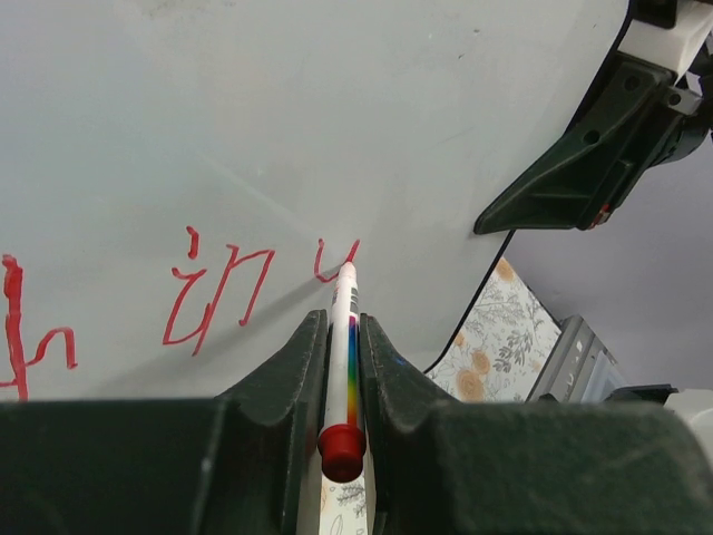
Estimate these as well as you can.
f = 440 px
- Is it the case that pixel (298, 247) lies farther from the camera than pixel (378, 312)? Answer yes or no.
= No
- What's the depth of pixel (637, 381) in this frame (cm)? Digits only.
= 65.6
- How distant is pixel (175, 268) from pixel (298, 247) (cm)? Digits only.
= 5.2
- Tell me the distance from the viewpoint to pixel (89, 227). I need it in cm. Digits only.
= 13.0
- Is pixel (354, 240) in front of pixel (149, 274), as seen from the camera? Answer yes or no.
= No
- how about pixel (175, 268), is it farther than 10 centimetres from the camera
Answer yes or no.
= Yes
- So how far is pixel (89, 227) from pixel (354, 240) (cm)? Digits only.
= 11.2
